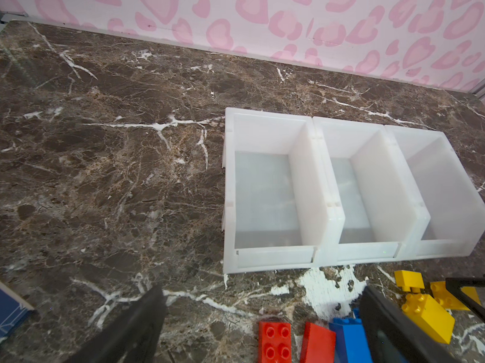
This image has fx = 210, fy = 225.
(1) For a viewer looking at a mirror reflection of this photo, which item sits on the left-hand side, the blue brick at pixel x=350, y=339 or the red brick at pixel x=274, y=341?
Solution: the blue brick
(2) If this photo were printed on thin paper and viewed through the back against a light, would the red brick at pixel x=274, y=341 appear to the left or right of the blue brick at pixel x=350, y=339?
Solution: right
